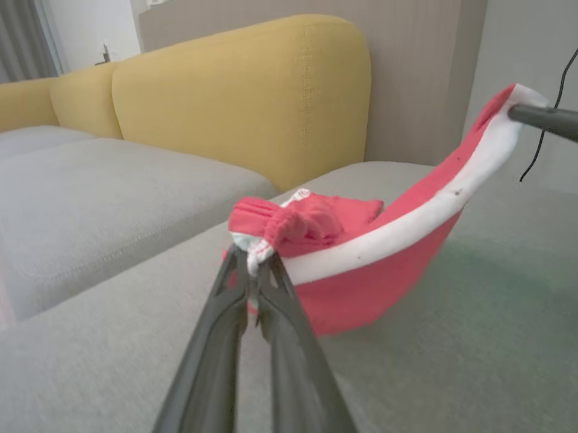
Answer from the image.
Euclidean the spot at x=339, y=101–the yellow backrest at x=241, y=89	247 mm
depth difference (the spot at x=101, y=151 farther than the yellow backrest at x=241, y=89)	217 mm
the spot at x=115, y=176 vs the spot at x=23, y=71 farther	the spot at x=23, y=71
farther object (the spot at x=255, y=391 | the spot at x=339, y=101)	the spot at x=339, y=101
